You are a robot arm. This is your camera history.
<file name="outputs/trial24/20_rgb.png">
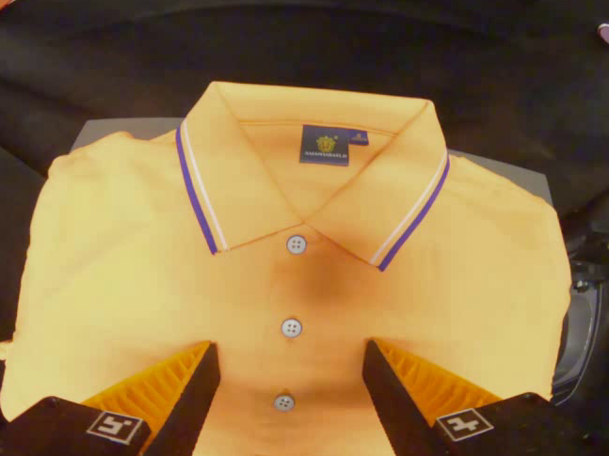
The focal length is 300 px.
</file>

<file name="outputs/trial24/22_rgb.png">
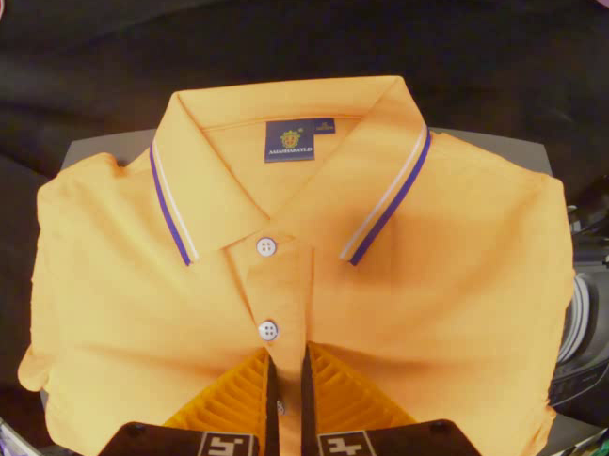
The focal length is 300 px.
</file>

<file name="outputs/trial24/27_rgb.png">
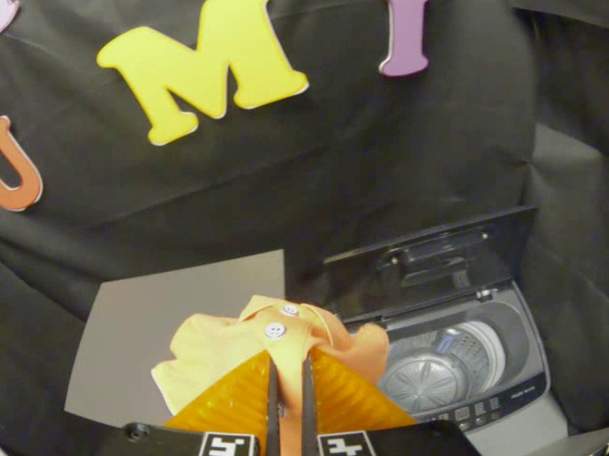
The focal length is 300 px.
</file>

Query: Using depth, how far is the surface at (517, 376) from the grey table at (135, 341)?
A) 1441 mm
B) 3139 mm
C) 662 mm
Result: C
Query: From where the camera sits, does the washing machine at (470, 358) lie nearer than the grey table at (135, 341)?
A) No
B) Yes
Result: A
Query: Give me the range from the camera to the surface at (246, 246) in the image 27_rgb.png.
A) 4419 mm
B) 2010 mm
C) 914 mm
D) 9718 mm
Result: C
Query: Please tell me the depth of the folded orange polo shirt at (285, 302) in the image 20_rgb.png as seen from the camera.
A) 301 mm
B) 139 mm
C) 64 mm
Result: B
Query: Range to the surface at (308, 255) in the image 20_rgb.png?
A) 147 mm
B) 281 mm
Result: A
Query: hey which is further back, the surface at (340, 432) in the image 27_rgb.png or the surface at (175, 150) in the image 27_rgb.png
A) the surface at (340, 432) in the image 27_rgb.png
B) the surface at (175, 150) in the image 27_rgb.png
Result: B
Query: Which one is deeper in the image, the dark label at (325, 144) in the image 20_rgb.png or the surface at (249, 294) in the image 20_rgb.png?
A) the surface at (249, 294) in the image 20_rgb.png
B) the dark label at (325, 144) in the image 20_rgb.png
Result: B
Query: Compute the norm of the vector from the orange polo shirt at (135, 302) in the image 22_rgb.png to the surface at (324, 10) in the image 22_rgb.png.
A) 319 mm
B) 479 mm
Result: B
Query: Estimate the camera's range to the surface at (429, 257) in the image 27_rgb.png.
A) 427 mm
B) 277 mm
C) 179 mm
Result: A
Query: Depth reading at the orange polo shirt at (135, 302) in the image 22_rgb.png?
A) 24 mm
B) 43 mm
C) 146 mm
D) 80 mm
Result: C
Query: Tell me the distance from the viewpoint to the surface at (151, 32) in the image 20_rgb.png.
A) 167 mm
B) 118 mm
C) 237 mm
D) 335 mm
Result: D
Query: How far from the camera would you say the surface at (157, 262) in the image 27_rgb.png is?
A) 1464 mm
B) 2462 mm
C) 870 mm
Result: C
